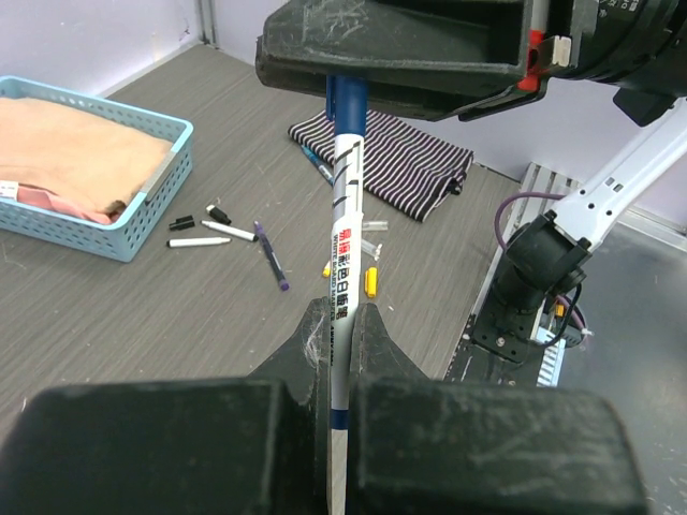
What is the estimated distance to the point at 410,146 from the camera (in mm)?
742

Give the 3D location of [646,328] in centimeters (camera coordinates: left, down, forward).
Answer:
(-42.9, 9.9, 58.8)

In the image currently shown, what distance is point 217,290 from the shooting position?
1.758ft

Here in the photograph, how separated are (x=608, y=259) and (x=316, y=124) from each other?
527 mm

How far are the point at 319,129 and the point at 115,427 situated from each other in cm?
73.3

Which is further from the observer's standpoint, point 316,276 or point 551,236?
point 316,276

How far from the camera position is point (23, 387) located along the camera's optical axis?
0.437m

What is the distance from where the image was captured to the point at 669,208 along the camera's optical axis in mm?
693

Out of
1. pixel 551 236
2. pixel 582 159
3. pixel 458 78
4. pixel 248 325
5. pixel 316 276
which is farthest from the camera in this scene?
pixel 582 159

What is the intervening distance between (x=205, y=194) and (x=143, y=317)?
211mm

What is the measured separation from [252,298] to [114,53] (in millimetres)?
554

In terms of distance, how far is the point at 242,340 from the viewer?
50.1cm

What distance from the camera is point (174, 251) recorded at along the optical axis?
56.1cm

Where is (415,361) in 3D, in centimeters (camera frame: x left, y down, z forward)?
(-8.8, 12.5, 51.5)

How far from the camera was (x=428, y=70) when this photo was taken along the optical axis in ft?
0.414

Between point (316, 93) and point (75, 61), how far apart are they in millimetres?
734

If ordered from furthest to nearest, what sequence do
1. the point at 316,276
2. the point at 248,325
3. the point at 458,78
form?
1. the point at 316,276
2. the point at 248,325
3. the point at 458,78

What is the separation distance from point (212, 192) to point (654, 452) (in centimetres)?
66.3

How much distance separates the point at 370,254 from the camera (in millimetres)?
599

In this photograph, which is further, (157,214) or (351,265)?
(157,214)

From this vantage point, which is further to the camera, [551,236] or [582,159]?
[582,159]

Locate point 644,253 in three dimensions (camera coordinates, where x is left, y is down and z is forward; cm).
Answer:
(-48.9, -0.9, 67.6)

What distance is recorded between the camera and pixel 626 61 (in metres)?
0.175
